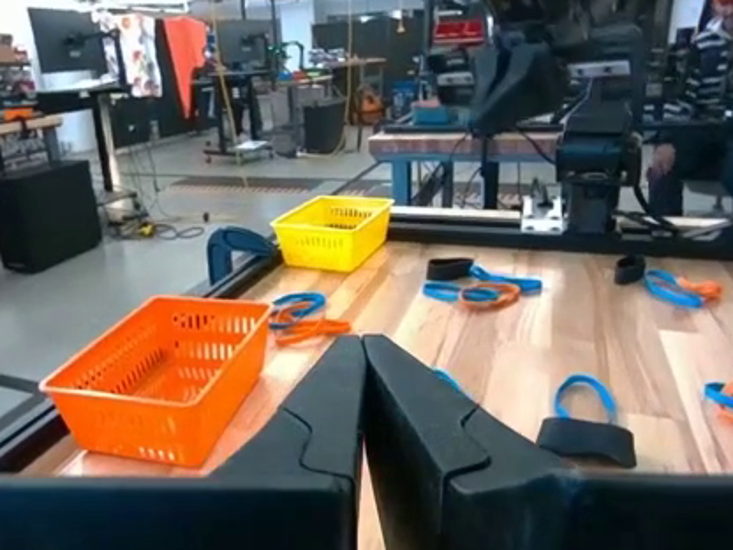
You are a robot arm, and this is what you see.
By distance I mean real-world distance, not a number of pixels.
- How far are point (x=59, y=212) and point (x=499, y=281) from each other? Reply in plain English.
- The real-world distance between point (x=59, y=212) and point (x=499, y=281) is approximately 3.4 metres.
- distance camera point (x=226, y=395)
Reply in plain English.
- Along the camera's viewing axis, point (x=226, y=395) is 0.4 metres out.
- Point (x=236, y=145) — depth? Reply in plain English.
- Point (x=236, y=145) appears at a camera distance of 5.4 metres.
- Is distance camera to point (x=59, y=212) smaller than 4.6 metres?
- Yes
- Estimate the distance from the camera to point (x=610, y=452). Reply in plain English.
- Relative to the camera, point (x=610, y=452) sits at a depth of 0.4 metres.
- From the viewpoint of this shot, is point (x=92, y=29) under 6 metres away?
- Yes
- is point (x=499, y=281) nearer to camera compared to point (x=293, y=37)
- Yes
